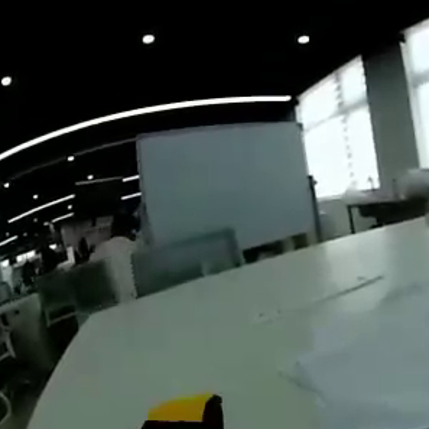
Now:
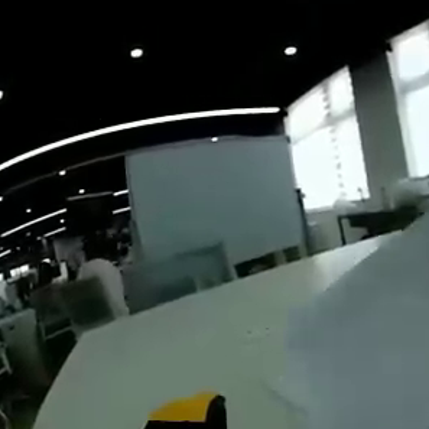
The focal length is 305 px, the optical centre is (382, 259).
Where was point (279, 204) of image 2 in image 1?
[290, 191]
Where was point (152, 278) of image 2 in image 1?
[160, 262]
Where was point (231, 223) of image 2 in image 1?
[242, 209]
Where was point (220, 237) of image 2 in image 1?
[230, 223]
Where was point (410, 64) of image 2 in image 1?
[424, 56]
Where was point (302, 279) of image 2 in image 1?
[313, 265]
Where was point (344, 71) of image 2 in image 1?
[357, 61]
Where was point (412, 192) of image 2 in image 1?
[423, 184]
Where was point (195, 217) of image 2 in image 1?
[206, 202]
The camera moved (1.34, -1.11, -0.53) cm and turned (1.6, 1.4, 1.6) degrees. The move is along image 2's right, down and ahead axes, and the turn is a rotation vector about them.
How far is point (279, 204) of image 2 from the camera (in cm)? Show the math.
Match in image 1: (290, 191)
Lens distortion: too large to triangulate
Estimated depth ~ 150.0 cm
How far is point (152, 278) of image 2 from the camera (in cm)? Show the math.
Match in image 1: (160, 262)
Lens distortion: too large to triangulate
Estimated depth ~ 88.2 cm
